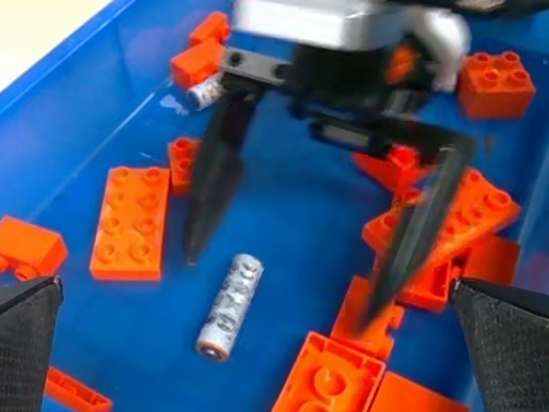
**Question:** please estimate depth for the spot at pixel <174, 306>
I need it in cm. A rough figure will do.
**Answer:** 23 cm.

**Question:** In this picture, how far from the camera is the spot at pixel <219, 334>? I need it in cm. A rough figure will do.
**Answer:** 21 cm.

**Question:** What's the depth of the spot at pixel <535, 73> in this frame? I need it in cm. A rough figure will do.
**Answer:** 34 cm.

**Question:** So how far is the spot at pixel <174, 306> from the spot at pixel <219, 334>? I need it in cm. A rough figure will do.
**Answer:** 3 cm.

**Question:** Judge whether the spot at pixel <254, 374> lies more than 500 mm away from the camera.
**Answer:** No.

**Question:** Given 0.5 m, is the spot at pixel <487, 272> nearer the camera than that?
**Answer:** Yes.

